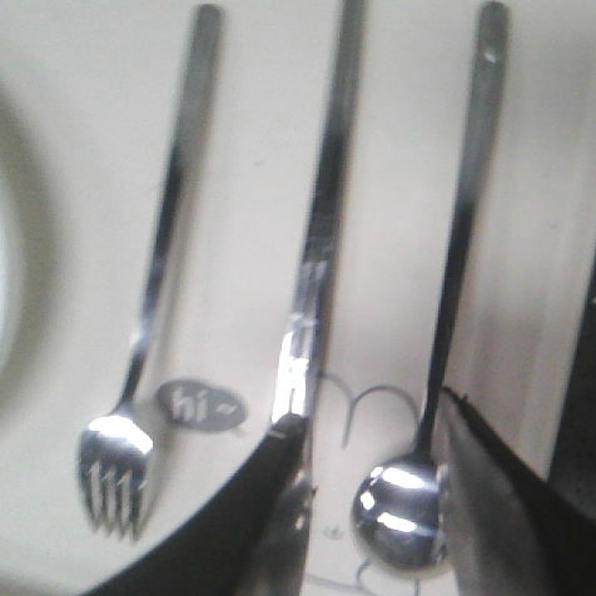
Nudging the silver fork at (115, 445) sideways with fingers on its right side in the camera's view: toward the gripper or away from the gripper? away from the gripper
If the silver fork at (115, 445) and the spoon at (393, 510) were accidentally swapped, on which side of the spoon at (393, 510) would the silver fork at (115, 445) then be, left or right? right
